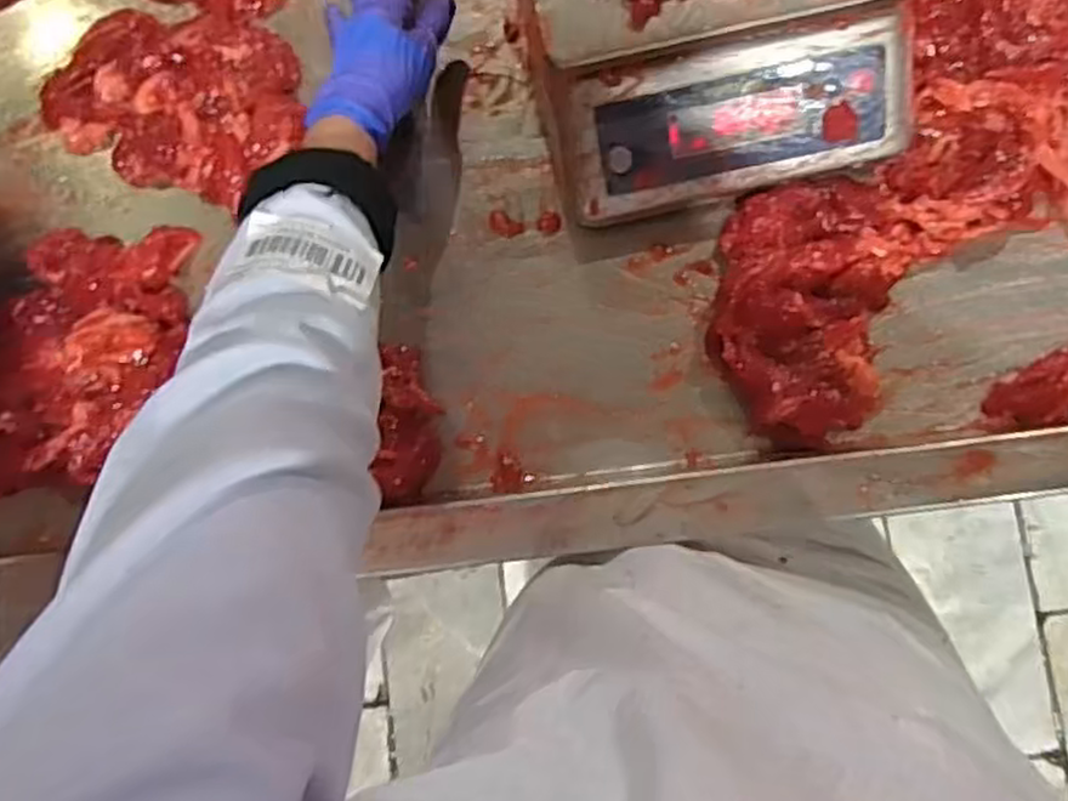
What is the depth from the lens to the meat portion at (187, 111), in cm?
61.0
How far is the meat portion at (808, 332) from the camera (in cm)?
55.5
